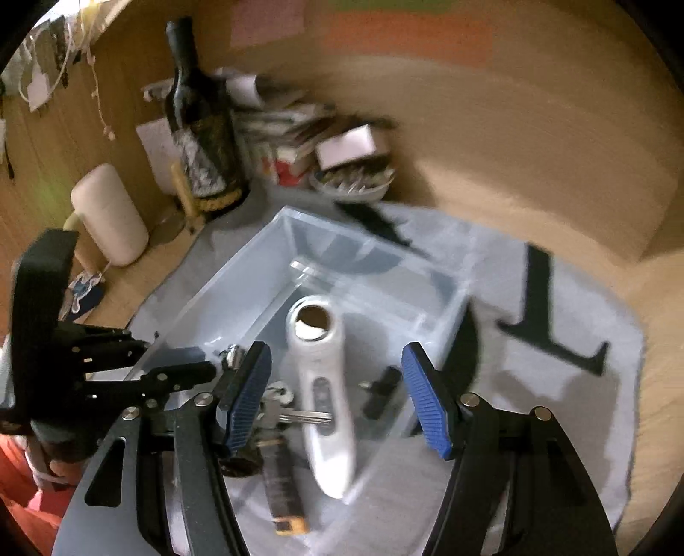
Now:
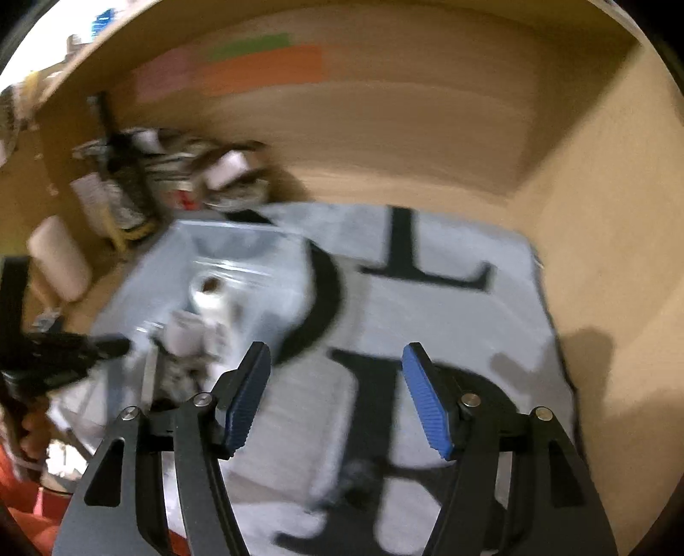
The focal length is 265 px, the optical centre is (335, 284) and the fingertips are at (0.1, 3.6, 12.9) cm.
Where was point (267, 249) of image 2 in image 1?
[390, 270]
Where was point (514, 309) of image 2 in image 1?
[615, 399]
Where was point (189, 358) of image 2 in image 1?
[279, 407]
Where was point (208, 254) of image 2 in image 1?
[312, 257]
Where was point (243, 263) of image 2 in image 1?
[360, 282]
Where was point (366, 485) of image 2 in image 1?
out of view
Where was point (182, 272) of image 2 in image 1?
[275, 273]
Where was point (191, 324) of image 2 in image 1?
[284, 361]
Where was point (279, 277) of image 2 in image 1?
[406, 314]
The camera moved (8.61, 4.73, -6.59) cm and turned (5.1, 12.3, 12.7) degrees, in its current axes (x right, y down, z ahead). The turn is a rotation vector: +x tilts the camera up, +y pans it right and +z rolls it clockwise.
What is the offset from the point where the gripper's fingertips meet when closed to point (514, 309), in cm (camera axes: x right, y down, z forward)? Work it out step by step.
Same point in image 1: (615, 399)
Lens distortion: too large to triangulate
Depth by eye ≈ 26.4 cm
Right of the camera ≈ 21.3 cm
Down from the camera ≈ 2.9 cm
Offset = (right, down, depth) - fingertips = (21.3, 2.9, 26.4) - (0.1, 3.6, 12.9) = (21.2, -0.7, 13.5) cm
Between the fingers? no
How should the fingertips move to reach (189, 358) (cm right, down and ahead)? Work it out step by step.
Same point in image 1: (279, 407)
Lens distortion: significant, but it mostly cancels in the depth
Without the rotation = (279, 407) rotated by (-5.1, -12.3, -12.7) degrees = (247, 463)
Parallax in y = 463 - 358 = 105 px
Pixels from centre = 463 - 284 = 179 px
Depth = (focal length × move down - pixels from centre × move ahead) / parallax = (265 × 4.73 - 179 × (-6.59)) / 105 = (1253.45 - (-1179.61)) / 105 = 2433.06 / 105 = 23.2 cm
Right of the camera ≈ -14.9 cm
Down from the camera ≈ 7.4 cm
Offset = (right, down, depth) - fingertips = (-14.9, 7.4, 23.2) - (0.1, 3.6, 12.9) = (-15.0, 3.8, 10.3) cm
Between the fingers? no
